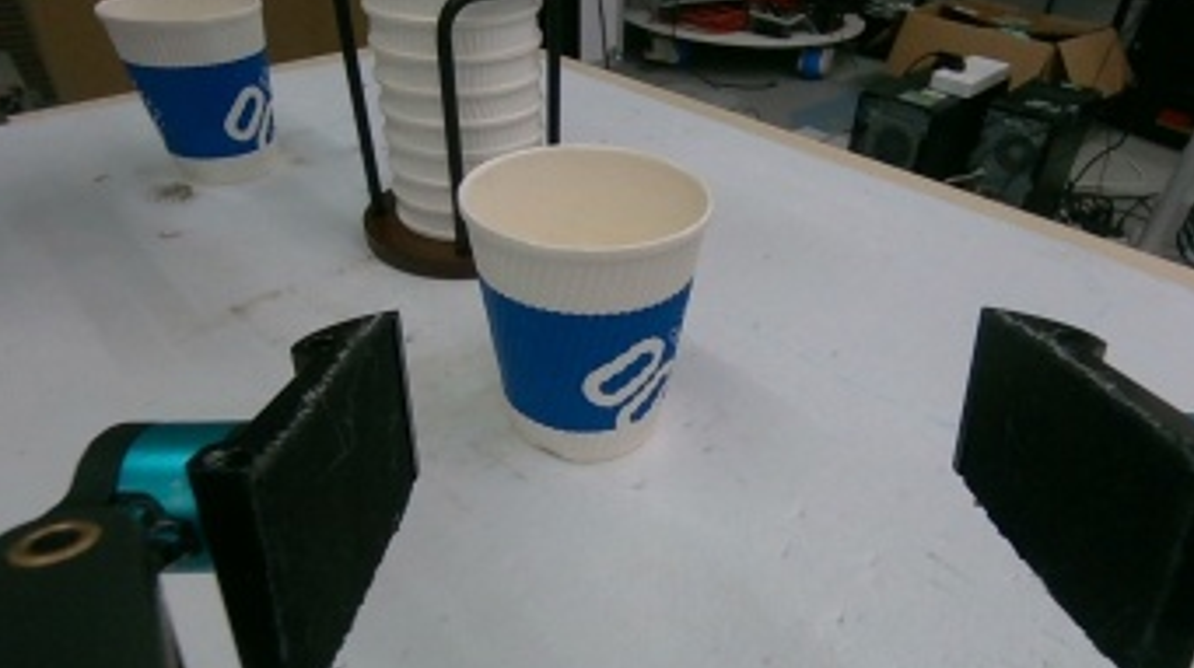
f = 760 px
1. Can I get the width of the cup at x=582, y=215?
(A) 1.7 centimeters (B) 12.4 centimeters (C) 6.3 centimeters (D) 3.3 centimeters
C
2. In the real world, how long is the cup at x=582, y=215?
(A) 10.4 centimeters (B) 37.9 centimeters (C) 19.9 centimeters (D) 72.1 centimeters
A
3. How far from the camera would you say the cup at x=582, y=215 is?
(A) 27.3 centimeters (B) 14.8 centimeters (C) 50.6 centimeters
A
